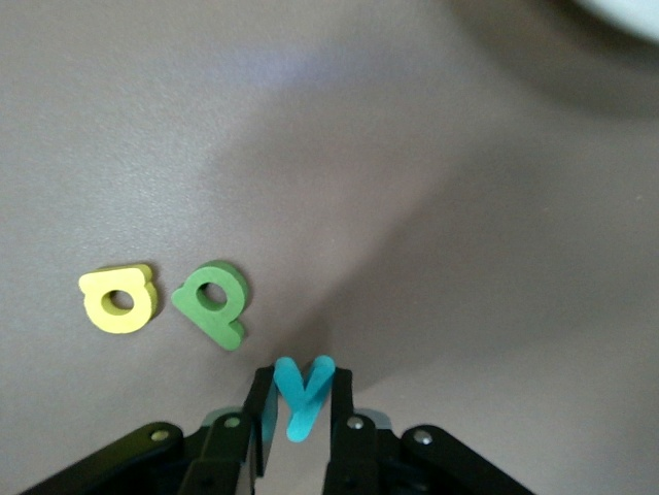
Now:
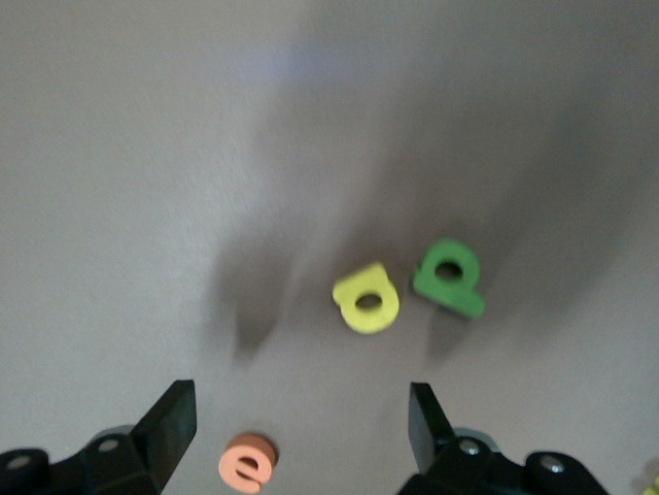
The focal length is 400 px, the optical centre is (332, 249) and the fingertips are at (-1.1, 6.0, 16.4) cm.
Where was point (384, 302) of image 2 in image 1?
[135, 306]
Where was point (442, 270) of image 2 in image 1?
[209, 293]
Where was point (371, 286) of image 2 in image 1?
[124, 286]
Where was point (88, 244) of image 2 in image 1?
out of view
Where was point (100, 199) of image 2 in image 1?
out of view
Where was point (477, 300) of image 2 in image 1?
[232, 332]
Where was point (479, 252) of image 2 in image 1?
[255, 288]
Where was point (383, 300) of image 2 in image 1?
[135, 304]
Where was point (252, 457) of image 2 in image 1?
out of view
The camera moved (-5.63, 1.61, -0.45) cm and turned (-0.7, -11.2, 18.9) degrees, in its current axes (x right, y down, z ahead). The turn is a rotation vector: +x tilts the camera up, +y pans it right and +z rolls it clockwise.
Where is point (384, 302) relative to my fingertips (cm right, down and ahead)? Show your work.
Same point in image 1: (135, 306)
Lens distortion: small
Without the rotation = (135, 306) rotated by (0.7, 11.2, -18.9) degrees = (249, 342)
Disparity in x = 249 - 384 = -135 px
Pixels from centre = 249 - 332 = -83 px
Depth = (focal length × move right - pixels from centre × move ahead) / disparity = (400 × (-5.63) - (-83) × (-0.45)) / (-135) = (-2252 - 37.35) / (-135) = -2289.35 / (-135) = 17.0 cm
Right of the camera = (x - centre x) × depth / focal length = (384 - 332) × 17.0 / 400 = 2.2 cm
Down from the camera = (y - centre y) × depth / focal length = (302 - 249) × 17.0 / 400 = 2.3 cm
Offset = (right, down, depth) - fingertips = (2.2, 2.3, 17.0) - (-1.1, 6.0, 16.4) = (3.3, -3.7, 0.6) cm
Between the fingers? no
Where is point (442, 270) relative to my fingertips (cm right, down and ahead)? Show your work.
Same point in image 1: (209, 293)
Lens distortion: small
Without the rotation = (209, 293) rotated by (0.7, 11.2, -18.9) degrees = (309, 310)
Disparity in x = 309 - 442 = -133 px
Pixels from centre = 309 - 332 = -23 px
Depth = (focal length × move right - pixels from centre × move ahead) / disparity = (400 × (-5.63) - (-23) × (-0.45)) / (-133) = (-2252 - 10.35) / (-133) = -2262.35 / (-133) = 17.0 cm
Right of the camera = (x - centre x) × depth / focal length = (442 - 332) × 17.0 / 400 = 4.7 cm
Down from the camera = (y - centre y) × depth / focal length = (270 - 249) × 17.0 / 400 = 0.9 cm
Offset = (right, down, depth) - fingertips = (4.7, 0.9, 17.0) - (-1.1, 6.0, 16.4) = (5.8, -5.1, 0.6) cm
Between the fingers? no
